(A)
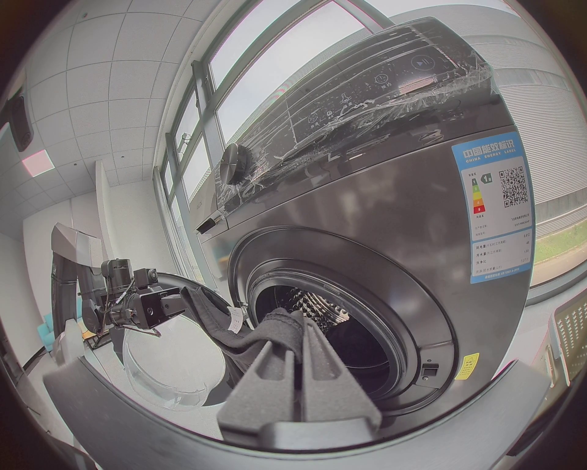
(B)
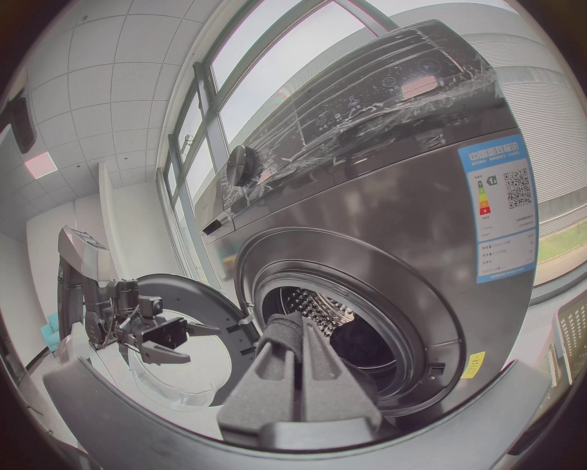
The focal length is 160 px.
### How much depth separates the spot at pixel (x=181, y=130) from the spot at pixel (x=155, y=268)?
Roughly 38.2cm

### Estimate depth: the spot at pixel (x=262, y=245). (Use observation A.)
Roughly 24.0cm

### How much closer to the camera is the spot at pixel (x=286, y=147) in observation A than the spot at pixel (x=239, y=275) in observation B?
18.6cm

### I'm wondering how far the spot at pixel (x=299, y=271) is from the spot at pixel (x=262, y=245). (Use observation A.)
Roughly 7.3cm

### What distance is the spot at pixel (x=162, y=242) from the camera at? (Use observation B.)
Roughly 245.4cm

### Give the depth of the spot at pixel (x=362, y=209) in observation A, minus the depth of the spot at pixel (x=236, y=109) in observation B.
-99.8cm

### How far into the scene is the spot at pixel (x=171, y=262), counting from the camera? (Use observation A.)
Roughly 250.4cm

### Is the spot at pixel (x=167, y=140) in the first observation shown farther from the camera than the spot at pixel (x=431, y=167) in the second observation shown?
Yes

